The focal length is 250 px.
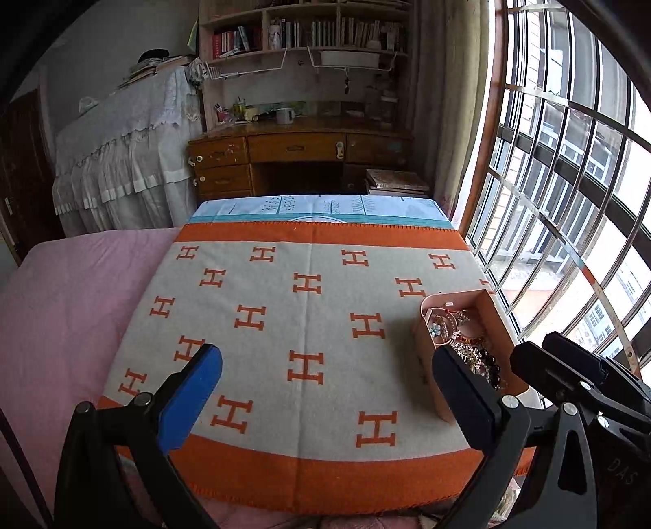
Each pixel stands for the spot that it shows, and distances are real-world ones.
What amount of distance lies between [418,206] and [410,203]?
0.022m

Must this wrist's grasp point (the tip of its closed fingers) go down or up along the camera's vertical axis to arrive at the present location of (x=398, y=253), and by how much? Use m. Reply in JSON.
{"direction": "up", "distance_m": 0.079}

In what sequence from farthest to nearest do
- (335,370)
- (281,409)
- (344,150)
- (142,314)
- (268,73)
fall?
(268,73) → (344,150) → (142,314) → (335,370) → (281,409)

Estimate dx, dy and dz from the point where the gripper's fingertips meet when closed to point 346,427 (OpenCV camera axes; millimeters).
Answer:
(26, 138, 116)

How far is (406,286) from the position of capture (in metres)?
0.406

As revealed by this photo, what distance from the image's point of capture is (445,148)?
741mm

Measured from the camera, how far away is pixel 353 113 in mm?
1334

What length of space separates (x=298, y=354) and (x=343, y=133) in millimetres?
1083

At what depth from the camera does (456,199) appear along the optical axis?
0.765m

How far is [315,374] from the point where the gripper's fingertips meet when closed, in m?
0.189

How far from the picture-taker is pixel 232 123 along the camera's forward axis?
1.280m

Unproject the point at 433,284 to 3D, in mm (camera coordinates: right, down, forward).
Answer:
(190, 14, 407)

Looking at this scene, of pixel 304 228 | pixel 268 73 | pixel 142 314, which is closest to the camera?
pixel 142 314

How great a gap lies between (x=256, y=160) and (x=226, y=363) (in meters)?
1.134

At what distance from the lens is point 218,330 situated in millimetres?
342

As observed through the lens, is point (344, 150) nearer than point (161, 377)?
No

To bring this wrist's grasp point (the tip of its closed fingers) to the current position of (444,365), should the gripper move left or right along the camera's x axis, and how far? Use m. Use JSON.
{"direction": "right", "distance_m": 0.054}

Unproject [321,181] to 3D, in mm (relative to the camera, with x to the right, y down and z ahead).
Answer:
(-16, -534, 1340)

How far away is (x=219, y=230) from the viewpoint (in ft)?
1.742

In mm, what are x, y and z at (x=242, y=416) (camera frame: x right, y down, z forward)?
(-97, 168, 253)

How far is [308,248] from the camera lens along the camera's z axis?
0.479m

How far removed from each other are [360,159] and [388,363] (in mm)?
1085

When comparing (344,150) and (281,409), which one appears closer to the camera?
(281,409)

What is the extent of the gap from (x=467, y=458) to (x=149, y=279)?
0.805 meters

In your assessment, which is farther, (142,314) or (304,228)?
(304,228)

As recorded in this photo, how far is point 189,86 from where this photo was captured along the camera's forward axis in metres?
0.977

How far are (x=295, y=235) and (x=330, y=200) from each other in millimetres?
179
